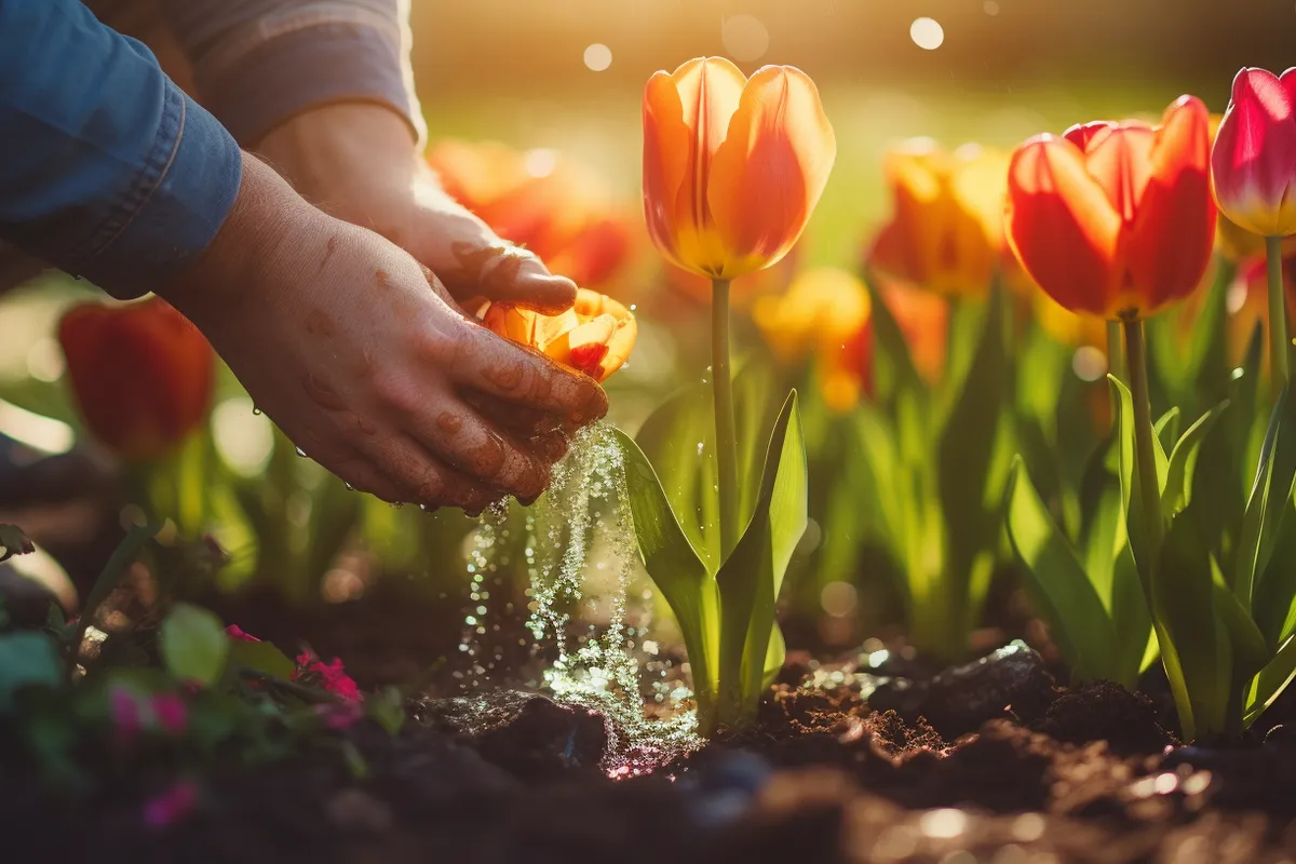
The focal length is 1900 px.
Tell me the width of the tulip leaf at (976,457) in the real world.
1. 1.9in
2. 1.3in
2.
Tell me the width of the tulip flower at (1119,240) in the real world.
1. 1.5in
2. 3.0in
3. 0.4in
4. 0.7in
2.
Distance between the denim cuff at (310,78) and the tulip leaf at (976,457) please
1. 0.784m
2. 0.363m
2.
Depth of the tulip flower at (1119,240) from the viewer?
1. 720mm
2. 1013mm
1.
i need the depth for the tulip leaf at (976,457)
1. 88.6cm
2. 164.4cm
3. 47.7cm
1.
